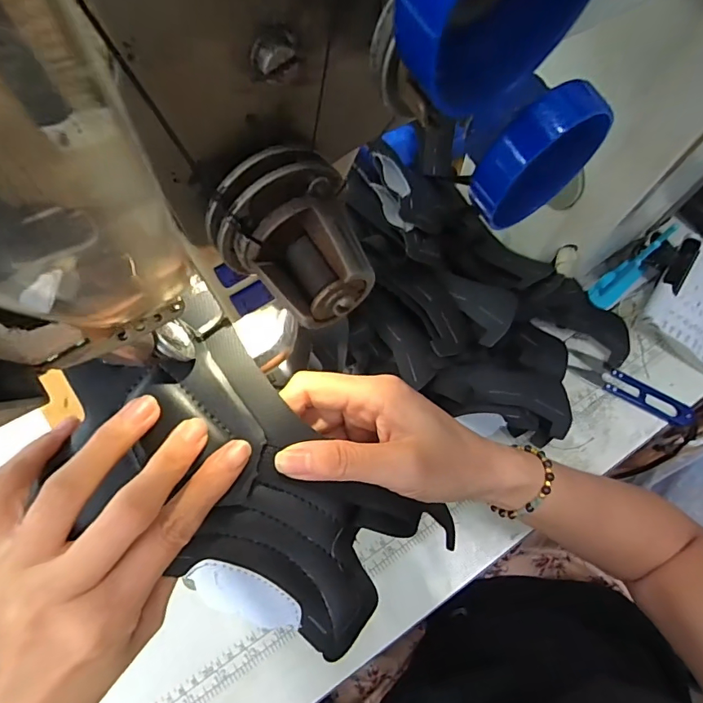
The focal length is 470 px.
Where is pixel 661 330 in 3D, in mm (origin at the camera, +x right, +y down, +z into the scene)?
(281, -19, 398)

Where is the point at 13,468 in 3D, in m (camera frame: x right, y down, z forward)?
(-0.134, 0.048, 0.199)

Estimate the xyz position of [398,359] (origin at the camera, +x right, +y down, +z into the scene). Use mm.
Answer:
(35, 6, 332)

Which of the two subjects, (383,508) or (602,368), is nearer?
(383,508)

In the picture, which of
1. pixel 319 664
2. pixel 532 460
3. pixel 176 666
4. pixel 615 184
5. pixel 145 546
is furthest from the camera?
pixel 176 666

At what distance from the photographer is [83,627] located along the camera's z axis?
0.16 metres

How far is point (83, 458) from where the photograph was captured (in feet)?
0.61

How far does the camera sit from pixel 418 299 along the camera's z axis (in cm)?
32.8

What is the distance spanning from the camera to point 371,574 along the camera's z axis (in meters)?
0.35

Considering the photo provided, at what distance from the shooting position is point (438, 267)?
13.55 inches

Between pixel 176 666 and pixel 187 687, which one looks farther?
pixel 176 666

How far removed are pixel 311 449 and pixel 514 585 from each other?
0.42 m

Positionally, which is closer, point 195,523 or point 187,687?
point 195,523

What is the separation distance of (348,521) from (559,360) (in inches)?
10.22

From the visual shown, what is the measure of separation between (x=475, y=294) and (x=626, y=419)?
188mm

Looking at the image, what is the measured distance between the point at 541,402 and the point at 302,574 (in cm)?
22.2

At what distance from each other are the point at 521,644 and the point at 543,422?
0.23 meters

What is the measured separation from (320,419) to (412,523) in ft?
0.22

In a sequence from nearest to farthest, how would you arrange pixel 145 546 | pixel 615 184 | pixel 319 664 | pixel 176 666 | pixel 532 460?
pixel 145 546 → pixel 532 460 → pixel 615 184 → pixel 319 664 → pixel 176 666

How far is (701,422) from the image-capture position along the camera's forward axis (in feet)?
1.50

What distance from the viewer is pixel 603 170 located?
0.28 meters

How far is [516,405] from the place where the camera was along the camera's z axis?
339 millimetres

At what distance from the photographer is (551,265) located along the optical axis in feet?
1.19
